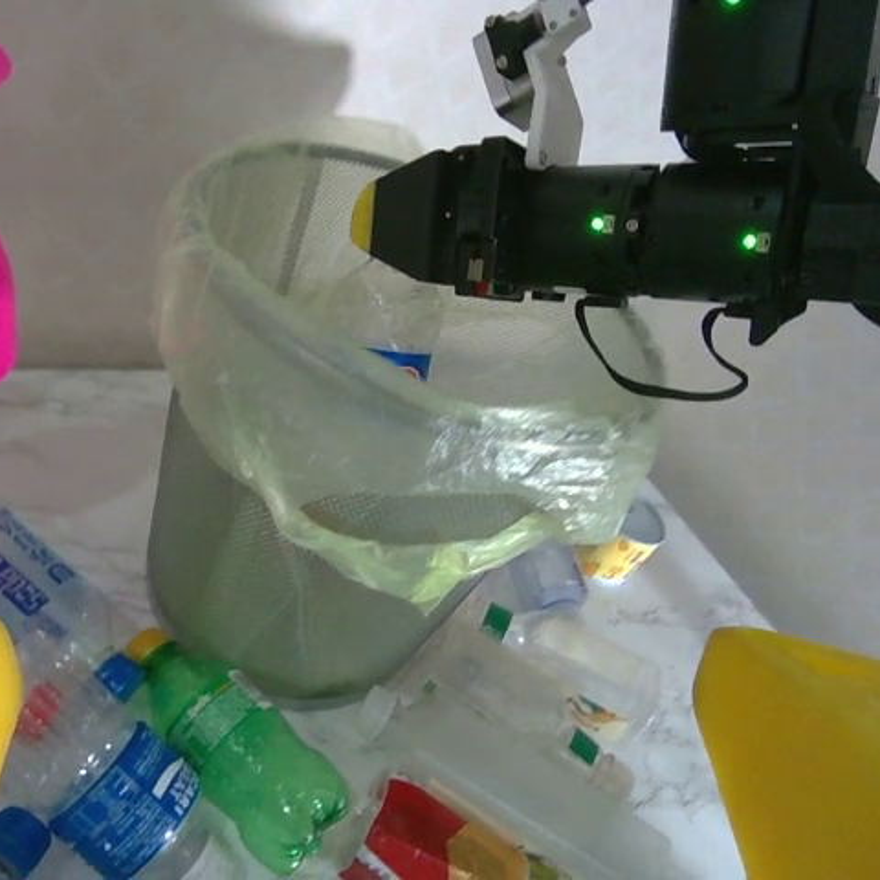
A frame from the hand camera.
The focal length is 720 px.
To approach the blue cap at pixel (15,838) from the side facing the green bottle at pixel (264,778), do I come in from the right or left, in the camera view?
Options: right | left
right
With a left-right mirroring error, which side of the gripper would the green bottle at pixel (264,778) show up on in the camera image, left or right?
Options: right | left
right
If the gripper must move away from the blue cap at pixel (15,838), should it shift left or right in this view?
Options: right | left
right
